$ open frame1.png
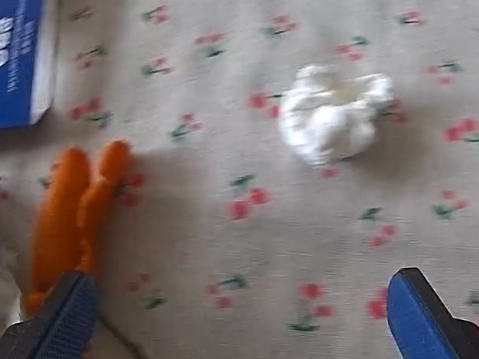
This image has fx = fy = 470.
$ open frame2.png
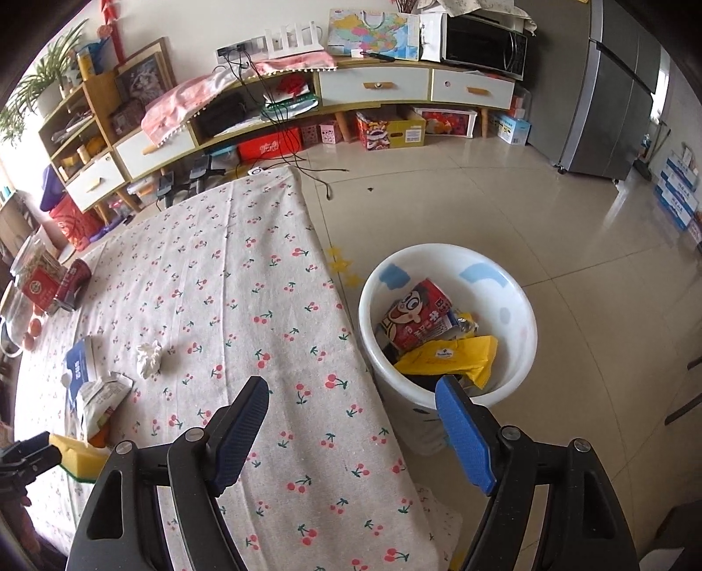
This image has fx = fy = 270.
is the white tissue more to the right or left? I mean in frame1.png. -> right
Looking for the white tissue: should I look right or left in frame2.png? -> left
